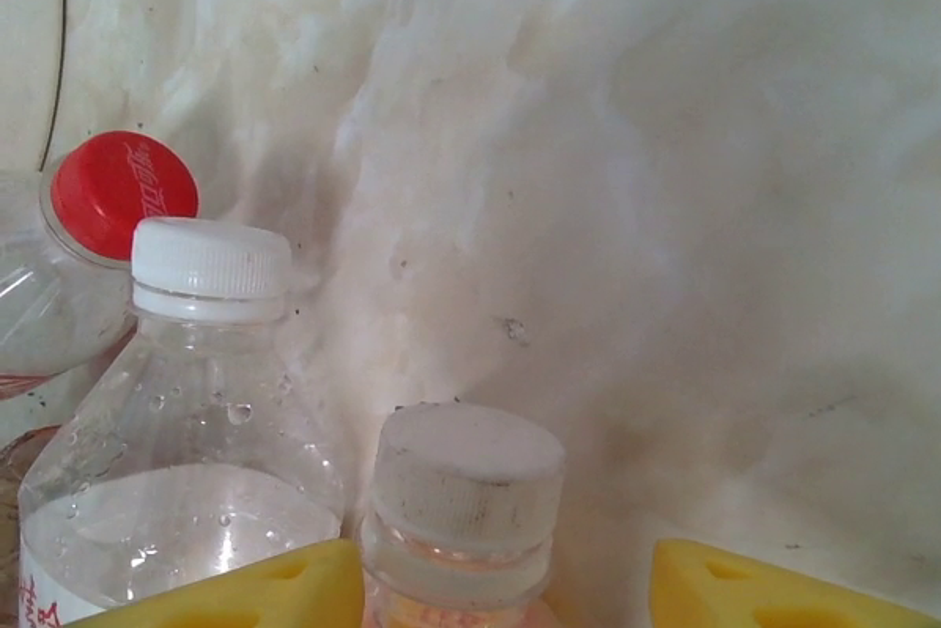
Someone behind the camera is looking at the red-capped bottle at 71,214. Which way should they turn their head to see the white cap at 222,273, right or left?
Right.

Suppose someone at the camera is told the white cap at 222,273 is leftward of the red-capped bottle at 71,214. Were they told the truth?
No.

